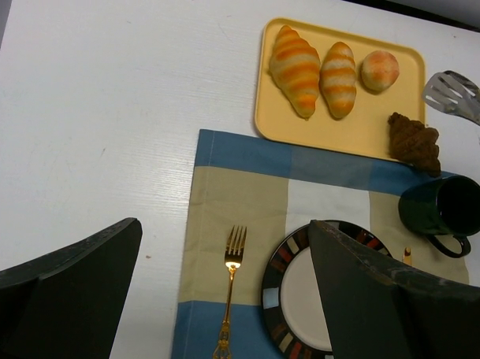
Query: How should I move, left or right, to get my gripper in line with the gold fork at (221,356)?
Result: left
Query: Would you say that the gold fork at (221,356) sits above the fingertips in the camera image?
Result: no
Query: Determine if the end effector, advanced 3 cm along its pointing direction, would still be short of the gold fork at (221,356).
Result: no
